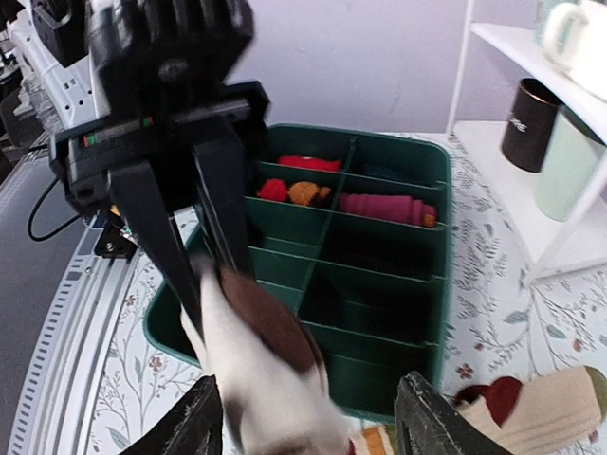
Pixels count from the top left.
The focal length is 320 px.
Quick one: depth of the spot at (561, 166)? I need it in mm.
Around 282 mm
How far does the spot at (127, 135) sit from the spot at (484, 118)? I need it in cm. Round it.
Around 63 cm
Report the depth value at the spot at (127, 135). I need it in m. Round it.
Around 0.11 m
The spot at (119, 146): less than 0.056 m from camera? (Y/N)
N
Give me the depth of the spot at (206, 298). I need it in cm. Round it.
Around 12 cm
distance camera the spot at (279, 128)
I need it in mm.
Around 403 mm
